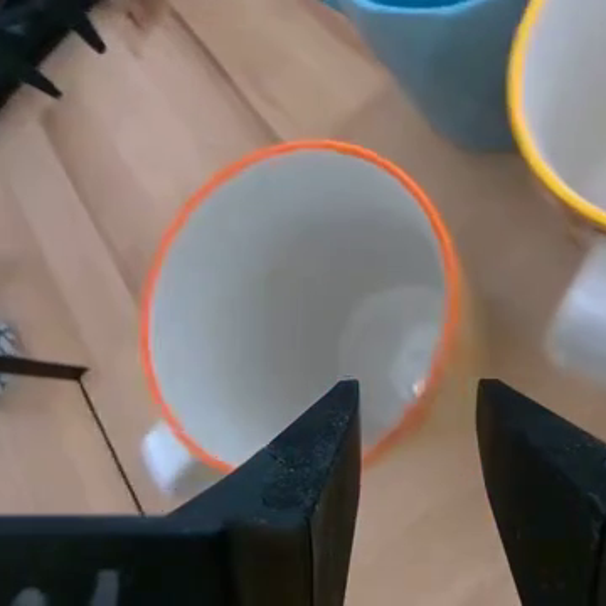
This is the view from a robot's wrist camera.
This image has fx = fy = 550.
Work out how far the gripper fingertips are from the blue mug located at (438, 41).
~4 inches.
